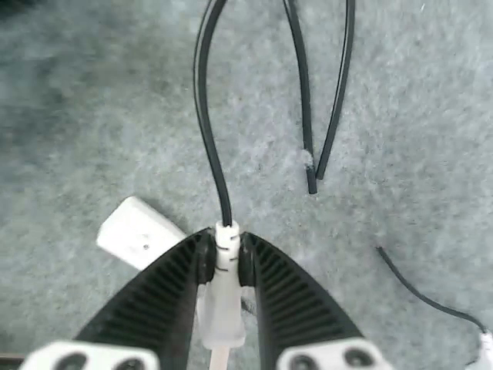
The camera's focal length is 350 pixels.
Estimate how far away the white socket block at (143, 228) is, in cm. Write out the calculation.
True size ≈ 3.6 cm
Opposite edges: (121, 260), (157, 211)
Size in the image = sqrt((157 - 121)^2 + (260 - 211)^2) = 61 px
Depth = focal length * true size / size in the image = 350 * 3.6 / 61 = 20.7 cm
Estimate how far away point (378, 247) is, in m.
0.253
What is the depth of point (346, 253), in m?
0.251
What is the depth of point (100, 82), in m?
0.194
